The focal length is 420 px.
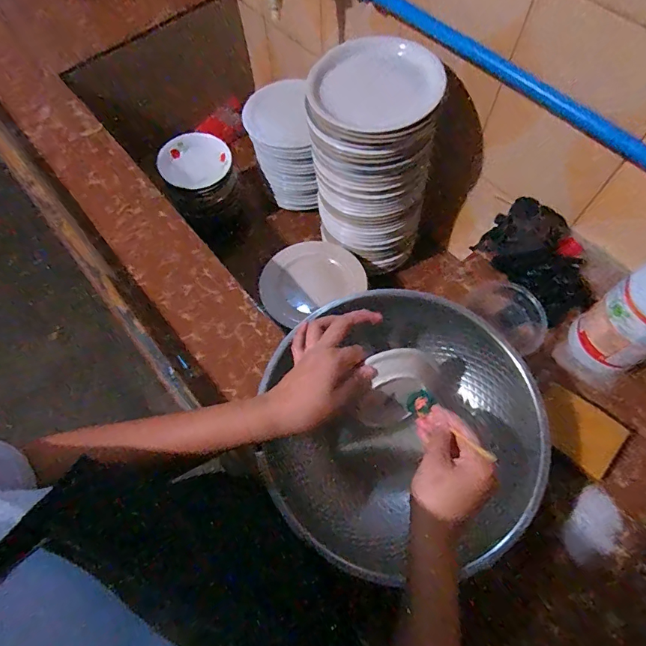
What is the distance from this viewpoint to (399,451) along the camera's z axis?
21.03 inches

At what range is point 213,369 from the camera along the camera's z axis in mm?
590

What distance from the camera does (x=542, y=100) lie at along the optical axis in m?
0.588

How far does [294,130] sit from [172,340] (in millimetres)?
517

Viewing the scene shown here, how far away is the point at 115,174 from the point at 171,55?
501 millimetres

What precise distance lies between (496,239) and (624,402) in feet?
0.939

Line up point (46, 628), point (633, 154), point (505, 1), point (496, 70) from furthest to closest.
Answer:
point (505, 1), point (496, 70), point (633, 154), point (46, 628)

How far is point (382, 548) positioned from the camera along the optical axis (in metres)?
0.459

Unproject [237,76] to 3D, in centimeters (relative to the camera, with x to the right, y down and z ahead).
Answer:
(-24.2, -69.9, 120.6)

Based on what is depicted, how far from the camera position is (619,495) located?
51.4 cm

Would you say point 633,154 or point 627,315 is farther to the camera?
point 633,154

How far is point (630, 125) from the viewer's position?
523 mm

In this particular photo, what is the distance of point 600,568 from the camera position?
49.1cm

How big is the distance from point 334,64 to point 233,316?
408mm

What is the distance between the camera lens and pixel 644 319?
46.8 cm

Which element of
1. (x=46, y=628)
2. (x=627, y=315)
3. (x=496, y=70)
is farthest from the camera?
(x=496, y=70)

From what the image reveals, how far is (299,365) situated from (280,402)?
0.044 meters

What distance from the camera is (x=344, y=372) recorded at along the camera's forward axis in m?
0.443

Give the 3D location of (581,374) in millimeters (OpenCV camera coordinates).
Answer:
(356, 71, 584)

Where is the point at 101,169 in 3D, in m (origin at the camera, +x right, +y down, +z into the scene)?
(-0.397, -0.275, 0.762)

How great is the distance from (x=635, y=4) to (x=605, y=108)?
0.110 m

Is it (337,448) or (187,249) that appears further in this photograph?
(187,249)
